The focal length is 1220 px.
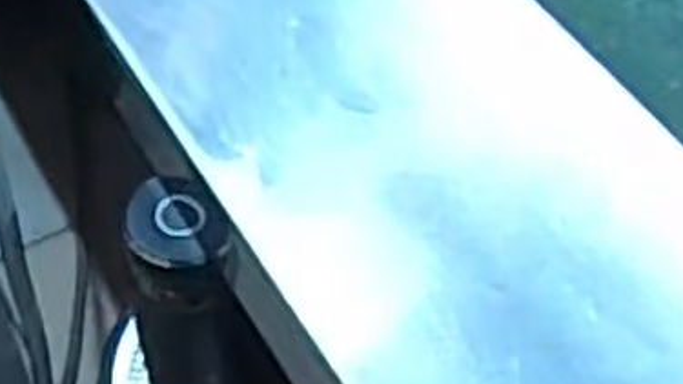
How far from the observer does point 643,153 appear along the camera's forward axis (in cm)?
67.0

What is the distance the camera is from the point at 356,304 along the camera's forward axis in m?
0.620

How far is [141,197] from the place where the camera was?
0.713m

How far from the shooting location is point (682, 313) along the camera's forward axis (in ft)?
2.027

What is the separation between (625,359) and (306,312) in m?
0.152

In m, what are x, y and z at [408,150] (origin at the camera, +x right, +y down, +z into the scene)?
(0.036, -0.023, 0.676)

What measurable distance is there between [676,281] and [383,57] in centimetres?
20.4

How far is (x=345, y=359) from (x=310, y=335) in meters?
0.020

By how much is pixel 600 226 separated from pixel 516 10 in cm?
15.4

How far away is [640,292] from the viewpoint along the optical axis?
2.049 ft

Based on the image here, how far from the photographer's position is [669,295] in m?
0.623

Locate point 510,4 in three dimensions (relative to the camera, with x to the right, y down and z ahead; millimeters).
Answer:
(98, -110, 733)

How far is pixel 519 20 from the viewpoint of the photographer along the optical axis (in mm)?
727

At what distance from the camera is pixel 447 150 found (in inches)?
26.51

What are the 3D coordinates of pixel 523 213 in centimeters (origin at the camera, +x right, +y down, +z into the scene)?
(9.3, 1.1, 65.0)

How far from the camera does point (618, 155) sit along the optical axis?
2.193 ft

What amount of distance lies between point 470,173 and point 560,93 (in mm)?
75

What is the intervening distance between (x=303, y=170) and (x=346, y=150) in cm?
2.7
